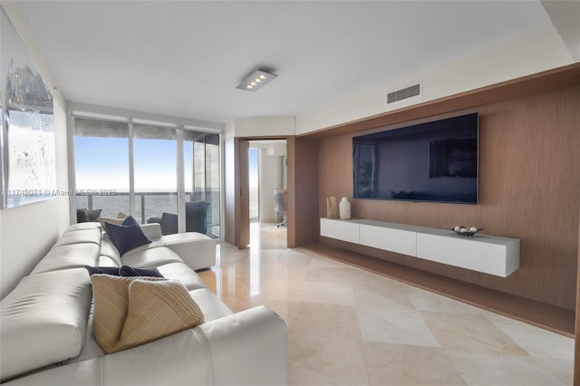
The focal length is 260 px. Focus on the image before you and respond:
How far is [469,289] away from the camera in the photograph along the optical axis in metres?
2.78

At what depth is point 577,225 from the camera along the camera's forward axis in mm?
2266

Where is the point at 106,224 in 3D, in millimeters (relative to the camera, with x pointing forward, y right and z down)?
(2984, -2088, 356)

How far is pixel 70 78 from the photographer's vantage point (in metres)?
2.86

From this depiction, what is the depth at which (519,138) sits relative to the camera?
8.34 feet

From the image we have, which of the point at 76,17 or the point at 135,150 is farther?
the point at 135,150

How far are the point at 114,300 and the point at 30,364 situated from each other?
11.7 inches

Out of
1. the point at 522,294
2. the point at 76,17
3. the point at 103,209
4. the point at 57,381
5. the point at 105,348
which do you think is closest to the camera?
the point at 57,381

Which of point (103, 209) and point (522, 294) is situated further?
point (103, 209)

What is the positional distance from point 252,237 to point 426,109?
419cm

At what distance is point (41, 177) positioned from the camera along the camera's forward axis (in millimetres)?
1948

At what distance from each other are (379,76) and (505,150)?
4.85 ft

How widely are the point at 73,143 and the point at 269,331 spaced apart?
4234mm

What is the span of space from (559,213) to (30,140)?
414 cm

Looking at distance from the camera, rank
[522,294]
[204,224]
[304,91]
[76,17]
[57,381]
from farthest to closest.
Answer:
1. [204,224]
2. [304,91]
3. [522,294]
4. [76,17]
5. [57,381]

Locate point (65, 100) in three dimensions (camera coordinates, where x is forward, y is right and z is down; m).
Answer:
(3.58, -3.06, -1.27)

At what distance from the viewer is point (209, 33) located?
2027 mm

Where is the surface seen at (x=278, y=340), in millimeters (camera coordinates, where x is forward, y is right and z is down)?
(1128, -49, 633)

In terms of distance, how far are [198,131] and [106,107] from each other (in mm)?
1484

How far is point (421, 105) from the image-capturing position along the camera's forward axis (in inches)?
109

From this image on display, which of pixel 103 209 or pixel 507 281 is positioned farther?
pixel 103 209

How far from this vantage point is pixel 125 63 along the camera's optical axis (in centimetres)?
252

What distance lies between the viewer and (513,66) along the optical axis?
2135 mm
